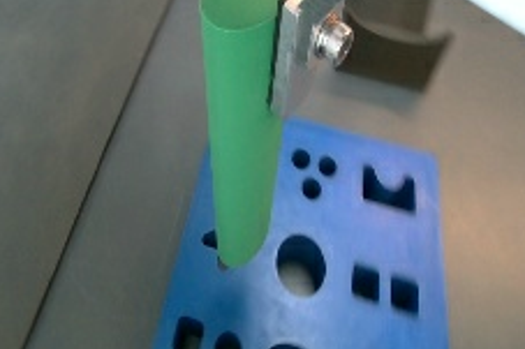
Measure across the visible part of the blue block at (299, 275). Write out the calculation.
Real span ≈ 23.2 cm
Opposite edges: (174, 275), (442, 275)
Span in pixels = 442 - 174 = 268 px
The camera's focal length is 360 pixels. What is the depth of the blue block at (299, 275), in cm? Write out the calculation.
Depth = focal length * real span / span in pixels = 360 * 23.2 / 268 = 31.2 cm
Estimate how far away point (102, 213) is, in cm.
39.3
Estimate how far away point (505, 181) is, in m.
0.407
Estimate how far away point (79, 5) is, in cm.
42.6
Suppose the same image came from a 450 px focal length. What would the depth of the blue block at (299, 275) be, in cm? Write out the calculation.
Depth = focal length * real span / span in pixels = 450 * 23.2 / 268 = 39.0 cm
